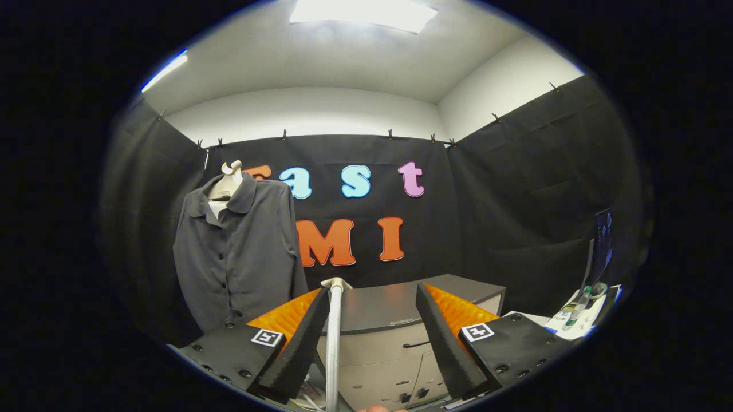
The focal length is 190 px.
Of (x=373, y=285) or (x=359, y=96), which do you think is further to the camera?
(x=359, y=96)

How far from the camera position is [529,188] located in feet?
2.70

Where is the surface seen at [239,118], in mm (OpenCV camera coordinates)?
(-1568, -1288, 1521)

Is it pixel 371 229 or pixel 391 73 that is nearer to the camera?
pixel 371 229

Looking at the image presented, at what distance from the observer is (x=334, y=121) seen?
6.093 feet

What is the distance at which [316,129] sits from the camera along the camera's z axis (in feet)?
5.85

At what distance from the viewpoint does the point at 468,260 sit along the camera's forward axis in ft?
4.38

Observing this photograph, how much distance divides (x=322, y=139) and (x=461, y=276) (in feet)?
5.49

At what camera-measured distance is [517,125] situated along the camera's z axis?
2.641 ft

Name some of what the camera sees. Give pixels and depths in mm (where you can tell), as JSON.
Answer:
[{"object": "dark-topped cabinet", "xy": [395, 306], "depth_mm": 458}, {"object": "black cloth wall", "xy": [515, 200], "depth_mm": 940}, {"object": "ceiling light panel", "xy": [364, 14]}]

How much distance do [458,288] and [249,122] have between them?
245.4 cm

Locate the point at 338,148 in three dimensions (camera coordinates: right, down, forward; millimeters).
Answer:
(-247, -561, 1322)

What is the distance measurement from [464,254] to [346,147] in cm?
135.7

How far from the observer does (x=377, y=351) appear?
33.1 cm

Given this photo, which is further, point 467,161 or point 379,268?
point 467,161

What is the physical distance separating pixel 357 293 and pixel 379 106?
2459 millimetres

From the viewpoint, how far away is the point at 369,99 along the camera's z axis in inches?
82.33

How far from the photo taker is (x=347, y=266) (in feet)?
3.80
